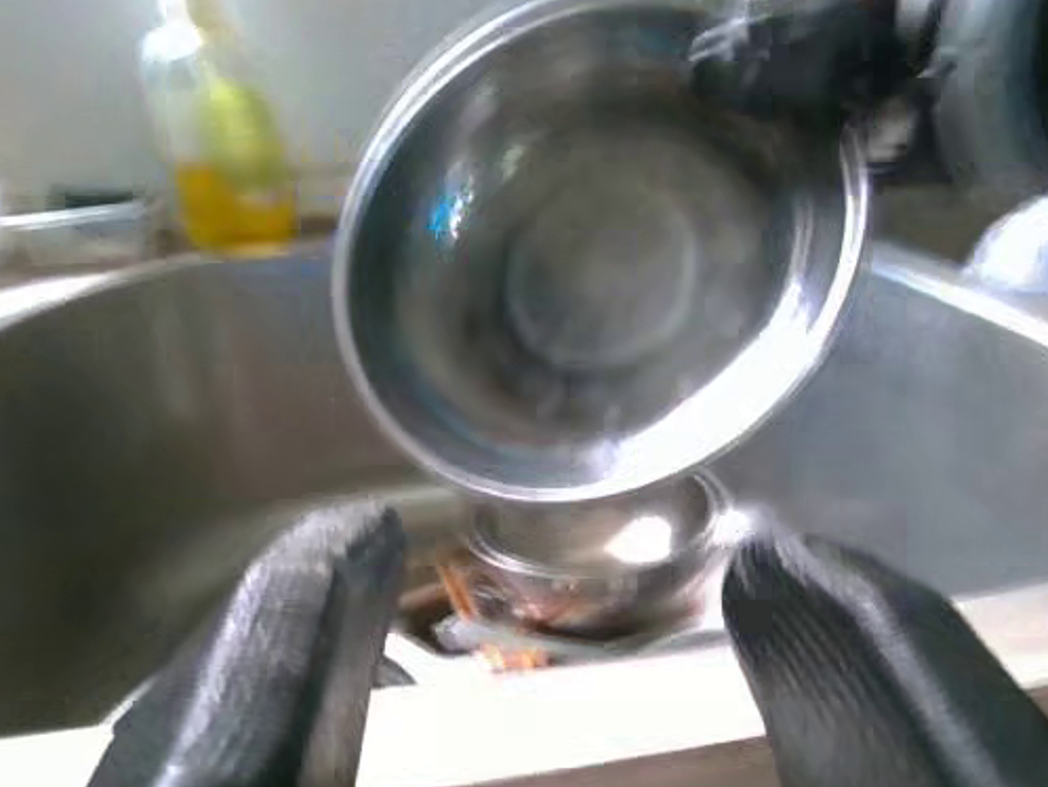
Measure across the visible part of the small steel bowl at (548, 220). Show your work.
Real size ≈ 13.6 cm
Endpoints: (405, 89), (763, 418)
Size in the image = √((763 - 405)² + (418 - 89)²) = 486 px
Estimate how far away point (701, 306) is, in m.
0.266
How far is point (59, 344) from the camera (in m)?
0.468
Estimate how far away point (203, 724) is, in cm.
6.2
